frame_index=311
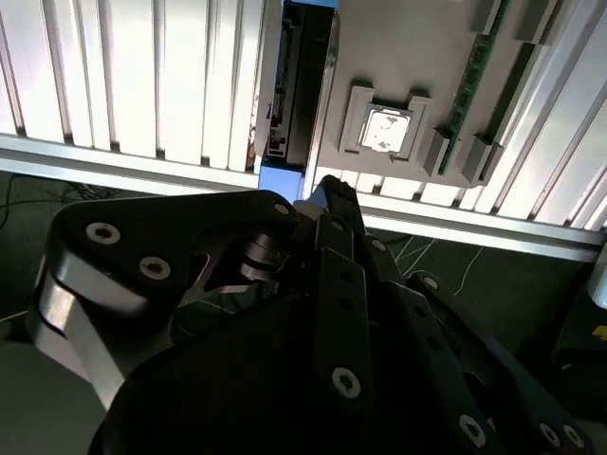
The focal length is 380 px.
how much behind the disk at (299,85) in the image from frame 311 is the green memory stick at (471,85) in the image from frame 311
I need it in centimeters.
12.2
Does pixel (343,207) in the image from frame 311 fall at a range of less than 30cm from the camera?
yes
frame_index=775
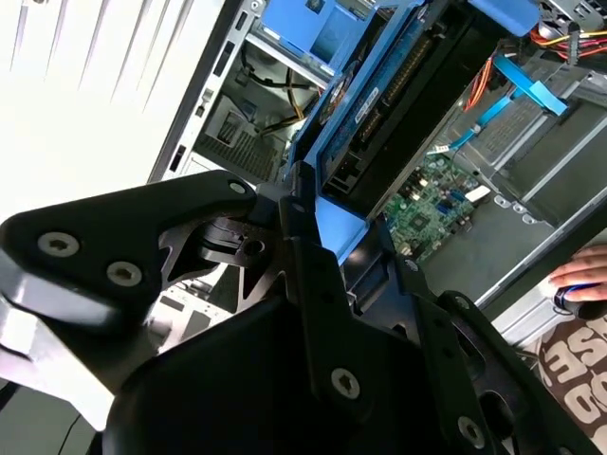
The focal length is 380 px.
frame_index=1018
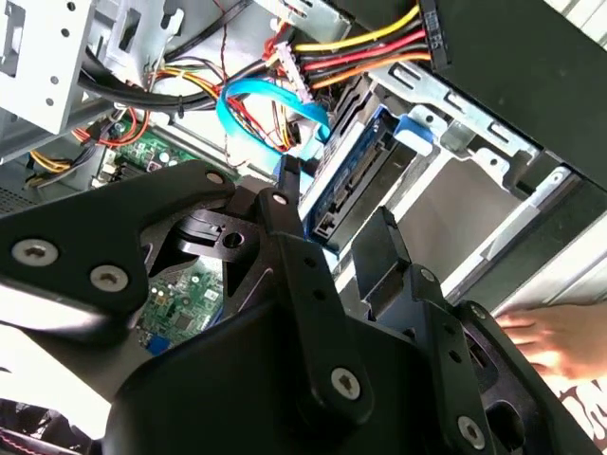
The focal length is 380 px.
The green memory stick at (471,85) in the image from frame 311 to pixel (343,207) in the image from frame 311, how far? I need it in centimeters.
19.7
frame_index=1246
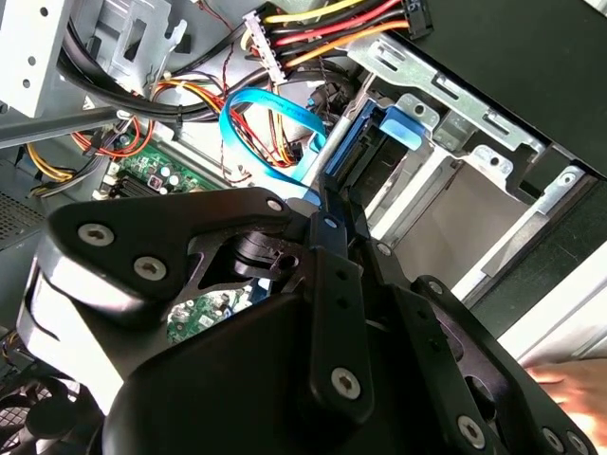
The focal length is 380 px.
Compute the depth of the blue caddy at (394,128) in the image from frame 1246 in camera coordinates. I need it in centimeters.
14.2
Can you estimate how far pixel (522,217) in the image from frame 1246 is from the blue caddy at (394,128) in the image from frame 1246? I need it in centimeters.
6.0
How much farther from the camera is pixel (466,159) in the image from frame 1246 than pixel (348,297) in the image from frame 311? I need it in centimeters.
6.2
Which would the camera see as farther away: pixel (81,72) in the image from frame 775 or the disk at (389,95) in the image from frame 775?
pixel (81,72) in the image from frame 775
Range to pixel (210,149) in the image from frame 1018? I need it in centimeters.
32.3
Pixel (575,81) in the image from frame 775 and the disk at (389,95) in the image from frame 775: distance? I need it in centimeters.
25.1
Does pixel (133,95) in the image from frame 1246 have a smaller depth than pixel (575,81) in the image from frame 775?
yes
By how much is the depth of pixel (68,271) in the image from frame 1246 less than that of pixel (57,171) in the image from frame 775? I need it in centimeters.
45.0
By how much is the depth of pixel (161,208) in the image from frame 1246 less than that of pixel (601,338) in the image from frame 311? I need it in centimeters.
151.9
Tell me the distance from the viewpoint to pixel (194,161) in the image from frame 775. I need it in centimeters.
32.8
